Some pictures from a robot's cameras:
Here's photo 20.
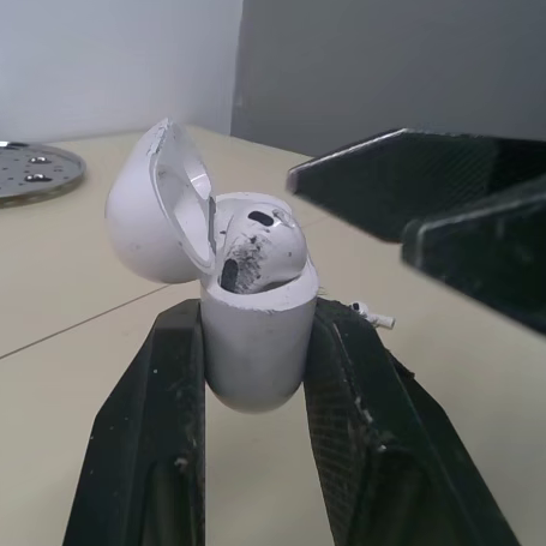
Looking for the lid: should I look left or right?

left

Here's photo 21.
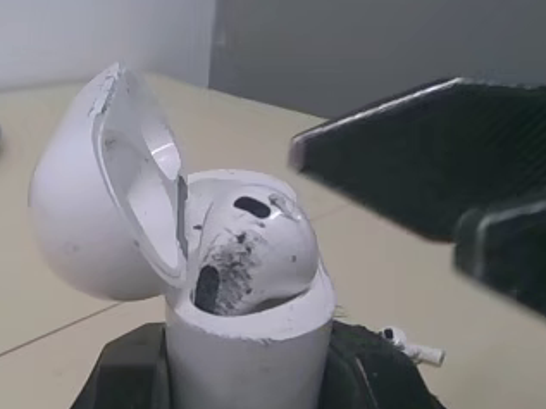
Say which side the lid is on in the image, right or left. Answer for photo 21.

left

